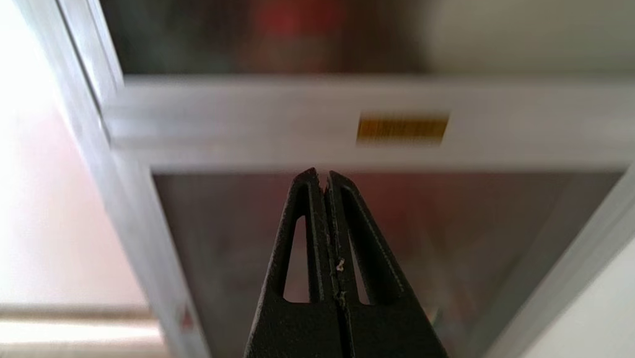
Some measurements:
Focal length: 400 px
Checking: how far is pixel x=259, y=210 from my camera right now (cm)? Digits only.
50.1
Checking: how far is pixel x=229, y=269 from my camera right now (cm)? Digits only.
58.4
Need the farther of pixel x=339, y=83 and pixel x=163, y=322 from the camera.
pixel x=163, y=322
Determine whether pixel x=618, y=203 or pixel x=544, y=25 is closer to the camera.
pixel x=544, y=25
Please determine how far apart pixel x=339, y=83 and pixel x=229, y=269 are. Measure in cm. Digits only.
33.2
